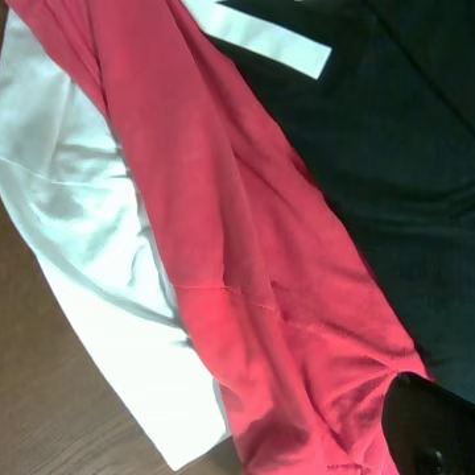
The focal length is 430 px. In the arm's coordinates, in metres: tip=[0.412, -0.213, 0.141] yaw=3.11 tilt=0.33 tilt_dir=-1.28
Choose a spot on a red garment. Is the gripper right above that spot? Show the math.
Red garment: pixel (301, 341)
Where the gripper would land: (211, 274)
Gap right in the image ≈ 0.048 m
Gap up in the image ≈ -0.035 m
Image right, in the arm's axes = (cos(yaw), sin(yaw)) = (cos(3.11), sin(3.11)) = (-1.000, 0.032)
Image up, in the arm's axes = (-sin(yaw), cos(yaw)) = (-0.032, -1.000)
Move = gap right × image right + gap up × image up = 0.048 × (-1.000, 0.032) + (-0.035) × (-0.032, -1.000) = (-0.047, 0.037) m
Target = tip + move = (0.412, -0.213) + (-0.047, 0.037) = (0.365, -0.176) m
Distance to move = √((-0.047)² + 0.037²) = 0.060 m
Lined up (within 0.02 m)? 0.060 ≥ 0.02, so no
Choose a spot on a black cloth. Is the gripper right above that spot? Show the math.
Black cloth: pixel (445, 126)
Where the gripper would land: (211, 274)
Gap right in the image ≈ 0.108 m
Gap up in the image ≈ 0.074 m
Image right, in the arm's axes = (cos(yaw), sin(yaw)) = (cos(3.11), sin(3.11)) = (-1.000, 0.032)
Image up, in the arm's axes = (-sin(yaw), cos(yaw)) = (-0.032, -1.000)
Move = gap right × image right + gap up × image up = 0.108 × (-1.000, 0.032) + 0.074 × (-0.032, -1.000) = (-0.110, -0.071) m
Target = tip + move = (0.412, -0.213) + (-0.110, -0.071) = (0.302, -0.284) m
Distance to move = √((-0.110)² + (-0.071)²) = 0.131 m
Lined up (within 0.02 m)? 0.131 ≥ 0.02, so no
